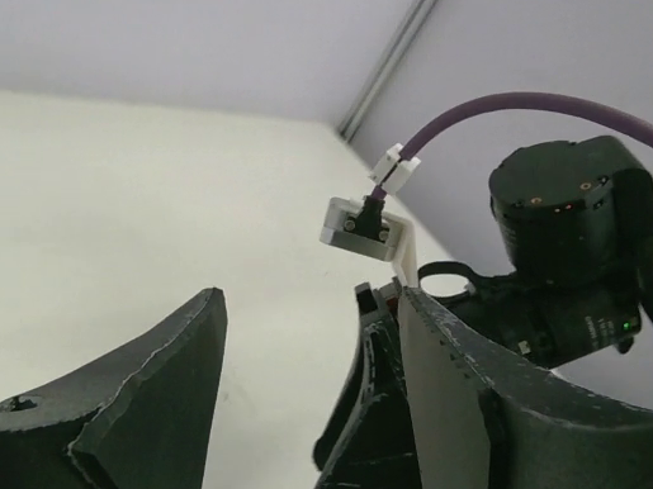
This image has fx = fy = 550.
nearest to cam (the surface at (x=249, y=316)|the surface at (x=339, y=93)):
The surface at (x=249, y=316)
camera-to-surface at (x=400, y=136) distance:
1021 millimeters
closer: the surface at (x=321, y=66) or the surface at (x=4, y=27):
The surface at (x=4, y=27)
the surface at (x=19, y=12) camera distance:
609 millimeters
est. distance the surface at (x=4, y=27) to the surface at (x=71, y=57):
84 millimeters
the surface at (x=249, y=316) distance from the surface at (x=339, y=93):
570 millimeters
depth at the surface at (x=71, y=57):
681 millimeters
